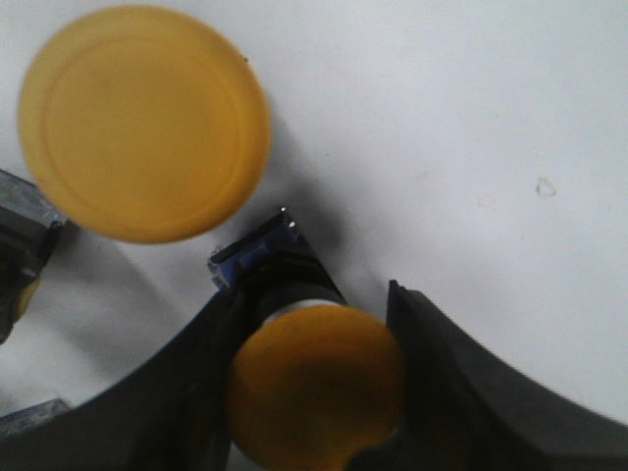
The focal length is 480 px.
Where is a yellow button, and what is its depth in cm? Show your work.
Position in the image: (144, 123)
Opposite edges: (19, 124), (269, 124)
Apparent span = 269 - 19 = 250 px
Real span ≈ 3.7 cm
Distance = focal length · real span / apparent span = 480 · 3.7 / 250 = 7.1 cm
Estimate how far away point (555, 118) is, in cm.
17.2
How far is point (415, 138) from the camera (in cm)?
16.4
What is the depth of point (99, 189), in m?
0.076
